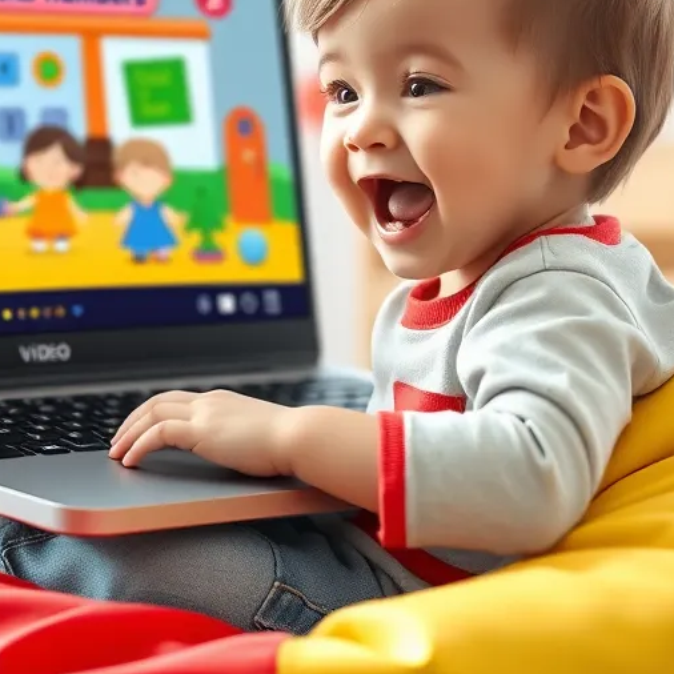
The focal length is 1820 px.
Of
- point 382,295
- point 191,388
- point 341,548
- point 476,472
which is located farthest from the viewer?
point 382,295

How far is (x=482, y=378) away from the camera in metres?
1.06

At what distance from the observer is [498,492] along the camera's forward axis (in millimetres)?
992

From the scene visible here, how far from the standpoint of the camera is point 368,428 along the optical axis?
1018 mm

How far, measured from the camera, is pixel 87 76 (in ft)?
5.20

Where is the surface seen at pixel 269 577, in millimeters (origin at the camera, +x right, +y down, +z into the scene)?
(-40, 141, 1086)

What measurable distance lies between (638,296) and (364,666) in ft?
1.13

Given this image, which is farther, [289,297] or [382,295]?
[382,295]

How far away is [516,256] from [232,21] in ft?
2.03

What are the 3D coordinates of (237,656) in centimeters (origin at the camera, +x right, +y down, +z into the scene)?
(-5, 16, 94)

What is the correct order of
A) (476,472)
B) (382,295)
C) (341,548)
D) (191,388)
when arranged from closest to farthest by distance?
1. (476,472)
2. (341,548)
3. (191,388)
4. (382,295)

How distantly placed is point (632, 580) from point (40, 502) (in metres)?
0.31

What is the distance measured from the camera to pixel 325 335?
5485mm

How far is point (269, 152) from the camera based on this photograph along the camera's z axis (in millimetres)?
1667

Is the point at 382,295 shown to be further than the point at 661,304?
Yes

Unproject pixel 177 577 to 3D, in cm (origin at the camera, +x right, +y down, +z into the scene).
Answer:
(-9, 14, 107)

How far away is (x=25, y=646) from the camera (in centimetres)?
96

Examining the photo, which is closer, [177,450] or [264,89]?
[177,450]

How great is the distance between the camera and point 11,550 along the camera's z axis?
3.77ft

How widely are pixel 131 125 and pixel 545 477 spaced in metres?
0.72

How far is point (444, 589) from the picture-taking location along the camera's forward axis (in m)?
0.97

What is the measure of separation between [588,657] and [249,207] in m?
0.79

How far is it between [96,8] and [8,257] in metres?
0.24
